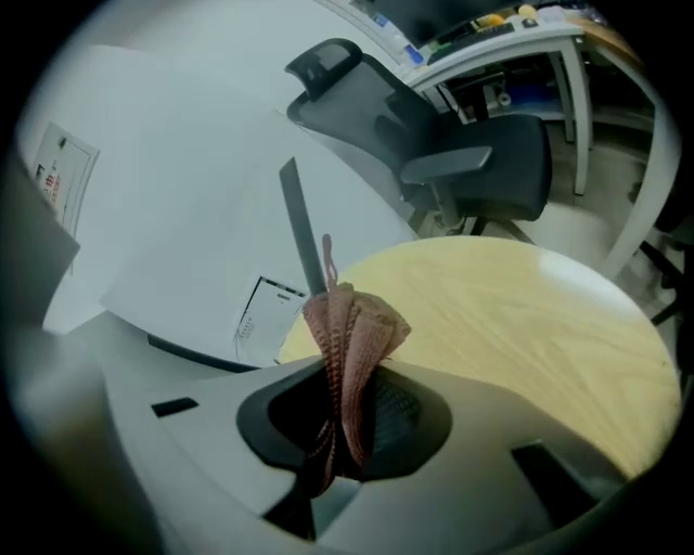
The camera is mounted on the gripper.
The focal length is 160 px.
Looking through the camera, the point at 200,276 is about 0.43 m away.
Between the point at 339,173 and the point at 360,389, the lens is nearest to the point at 360,389.
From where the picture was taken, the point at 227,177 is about 0.38 m away.
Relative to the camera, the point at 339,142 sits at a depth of 0.50 m.
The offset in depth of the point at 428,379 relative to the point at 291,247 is -0.47 m.
